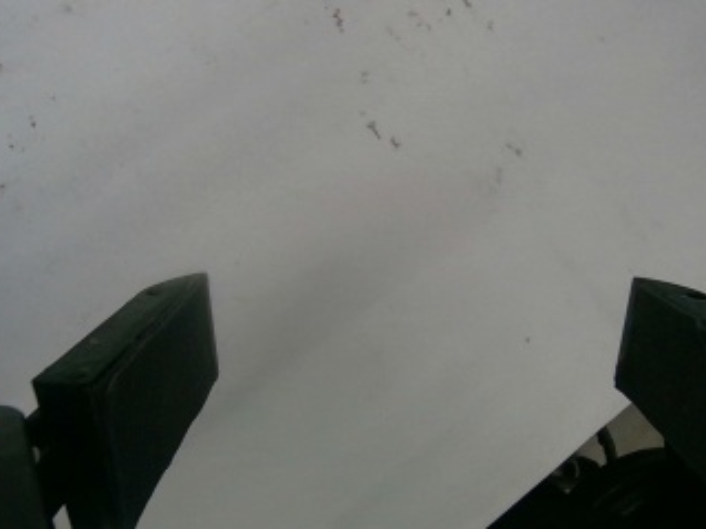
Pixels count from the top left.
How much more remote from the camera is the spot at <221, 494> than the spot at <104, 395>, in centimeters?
12.3 cm
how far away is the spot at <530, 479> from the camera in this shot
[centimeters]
20.3 cm
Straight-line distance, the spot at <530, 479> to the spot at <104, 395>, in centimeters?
19.3 cm
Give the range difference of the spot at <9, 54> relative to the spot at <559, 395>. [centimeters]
-3.1 cm
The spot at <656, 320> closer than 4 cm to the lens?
no
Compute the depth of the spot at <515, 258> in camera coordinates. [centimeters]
20.0 cm
